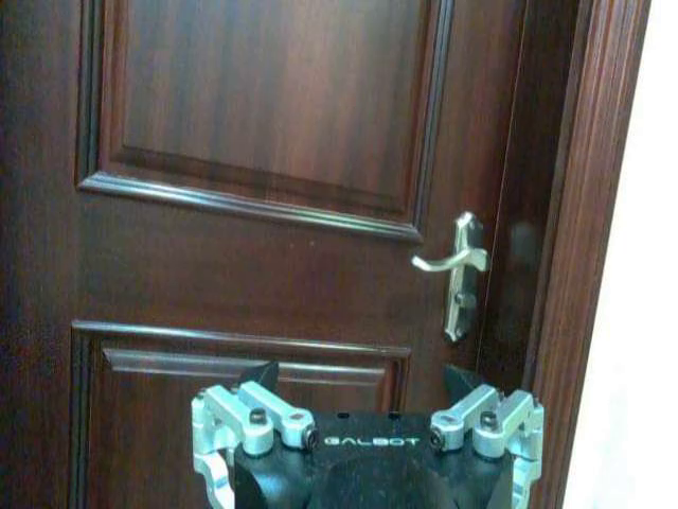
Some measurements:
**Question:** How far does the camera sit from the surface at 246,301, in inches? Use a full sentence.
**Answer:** Seen from the camera, the surface at 246,301 lies at a depth of 18.3 in.

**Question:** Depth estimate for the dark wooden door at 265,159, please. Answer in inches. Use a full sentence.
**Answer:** Seen from the camera, the dark wooden door at 265,159 lies at a depth of 17.8 in.

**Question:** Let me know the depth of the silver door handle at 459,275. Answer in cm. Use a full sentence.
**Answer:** The silver door handle at 459,275 has a depth from the camera of 50.9 cm.

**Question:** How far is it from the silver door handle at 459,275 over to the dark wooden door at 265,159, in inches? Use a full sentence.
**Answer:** The dark wooden door at 265,159 lies at a distance from the silver door handle at 459,275 of about 11.9 in.

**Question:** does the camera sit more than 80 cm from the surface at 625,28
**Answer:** nope

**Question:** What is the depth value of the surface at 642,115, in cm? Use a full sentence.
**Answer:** The distance between the lens and the surface at 642,115 is 44.8 cm.

